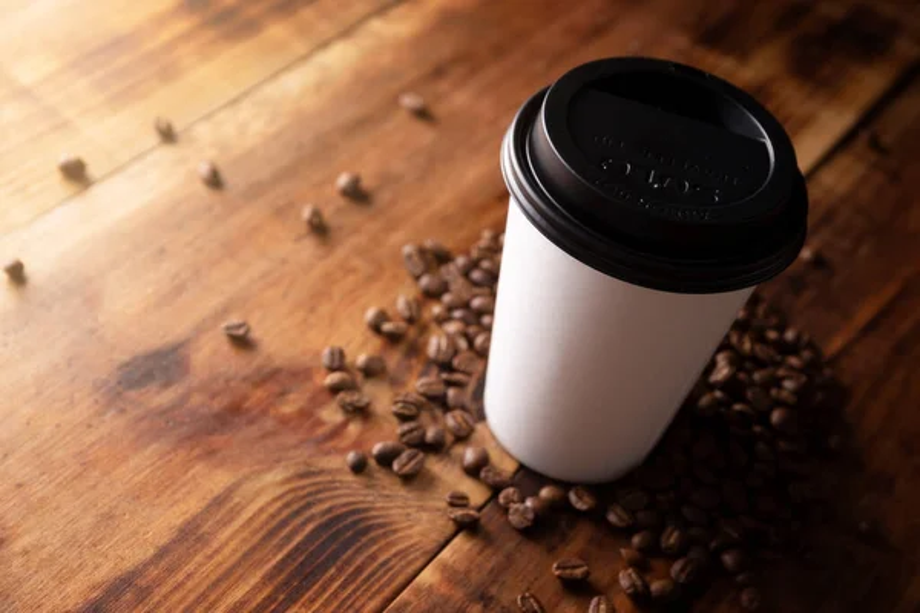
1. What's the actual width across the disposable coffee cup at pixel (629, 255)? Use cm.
7.4 centimeters
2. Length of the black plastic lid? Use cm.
8.9 centimeters
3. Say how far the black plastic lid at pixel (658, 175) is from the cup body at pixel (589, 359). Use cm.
6.8 centimeters
